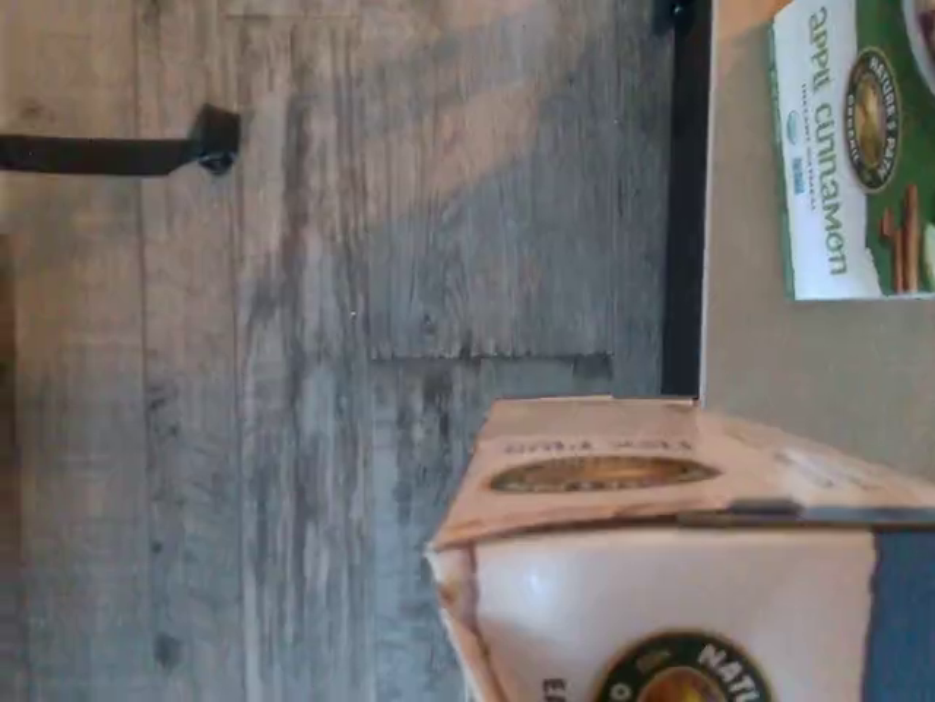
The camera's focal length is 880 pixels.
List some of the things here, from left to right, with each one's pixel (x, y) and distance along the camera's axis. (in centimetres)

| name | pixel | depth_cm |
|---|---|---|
| black chair leg | [214, 141] | 46.0 |
| green oatmeal box | [853, 81] | 32.0 |

